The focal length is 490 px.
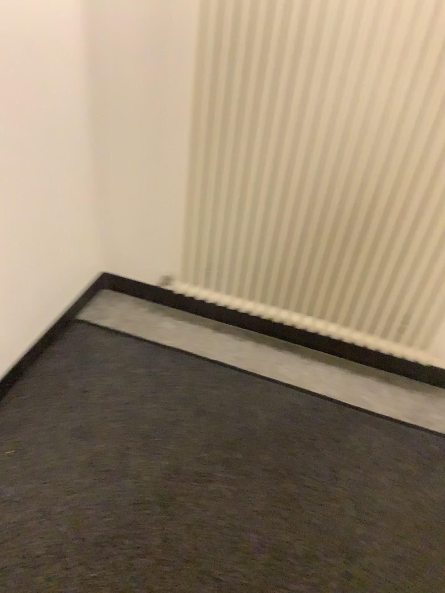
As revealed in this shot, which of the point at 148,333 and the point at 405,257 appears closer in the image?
the point at 405,257

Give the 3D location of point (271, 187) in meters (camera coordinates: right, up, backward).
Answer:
(0.17, 0.35, -1.66)

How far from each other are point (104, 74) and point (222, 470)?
4.53 feet

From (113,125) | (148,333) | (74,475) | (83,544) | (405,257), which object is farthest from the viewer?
(148,333)

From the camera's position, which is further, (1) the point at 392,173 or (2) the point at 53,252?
(2) the point at 53,252

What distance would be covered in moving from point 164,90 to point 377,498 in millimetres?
1497

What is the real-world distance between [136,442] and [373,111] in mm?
1250

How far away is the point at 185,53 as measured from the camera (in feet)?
5.13

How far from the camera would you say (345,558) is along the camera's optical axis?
53.8 inches

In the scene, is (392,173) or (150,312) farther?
(150,312)

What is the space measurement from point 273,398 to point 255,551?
562 millimetres

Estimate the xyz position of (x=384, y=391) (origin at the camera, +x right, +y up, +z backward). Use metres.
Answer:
(0.63, -0.39, -1.87)

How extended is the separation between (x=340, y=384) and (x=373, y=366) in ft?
0.67

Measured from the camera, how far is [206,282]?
198 centimetres

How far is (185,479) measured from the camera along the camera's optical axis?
1.50 meters

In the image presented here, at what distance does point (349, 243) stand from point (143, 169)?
0.81 m

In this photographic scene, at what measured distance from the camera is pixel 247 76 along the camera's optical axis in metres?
1.47

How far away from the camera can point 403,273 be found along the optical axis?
1.65m

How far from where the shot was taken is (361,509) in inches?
58.4

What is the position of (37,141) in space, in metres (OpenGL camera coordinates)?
(-0.54, 0.43, -1.42)

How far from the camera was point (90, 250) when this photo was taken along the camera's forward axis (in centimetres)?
194

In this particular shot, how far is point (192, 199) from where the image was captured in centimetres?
181

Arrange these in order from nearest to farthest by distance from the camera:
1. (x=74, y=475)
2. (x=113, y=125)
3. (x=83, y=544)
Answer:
1. (x=83, y=544)
2. (x=74, y=475)
3. (x=113, y=125)
